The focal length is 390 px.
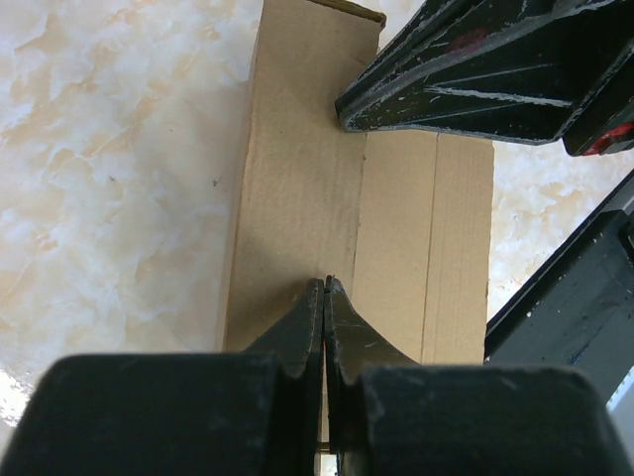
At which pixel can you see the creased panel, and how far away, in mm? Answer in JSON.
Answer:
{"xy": [298, 198], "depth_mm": 148}

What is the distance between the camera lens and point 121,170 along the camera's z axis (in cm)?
20.9

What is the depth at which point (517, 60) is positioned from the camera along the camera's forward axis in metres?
0.121

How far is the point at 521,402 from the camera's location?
0.031m

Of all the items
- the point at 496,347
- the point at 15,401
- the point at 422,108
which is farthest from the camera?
the point at 496,347

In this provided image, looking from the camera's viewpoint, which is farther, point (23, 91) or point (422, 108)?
point (23, 91)

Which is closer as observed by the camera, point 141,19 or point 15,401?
point 15,401

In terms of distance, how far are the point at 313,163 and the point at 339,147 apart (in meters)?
0.013

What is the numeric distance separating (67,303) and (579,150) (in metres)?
0.239

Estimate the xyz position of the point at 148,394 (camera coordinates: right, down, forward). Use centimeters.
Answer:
(-1.5, 1.3, 3.2)

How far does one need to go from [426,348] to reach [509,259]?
10.9cm

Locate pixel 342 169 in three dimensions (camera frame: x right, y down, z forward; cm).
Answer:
(0.8, -2.8, 15.4)

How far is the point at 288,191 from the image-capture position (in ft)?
0.484

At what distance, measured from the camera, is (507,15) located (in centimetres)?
9.9

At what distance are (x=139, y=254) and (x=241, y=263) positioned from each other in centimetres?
9.9

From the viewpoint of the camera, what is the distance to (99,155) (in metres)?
0.205

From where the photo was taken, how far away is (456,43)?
111 mm

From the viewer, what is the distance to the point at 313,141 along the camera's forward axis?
151 mm
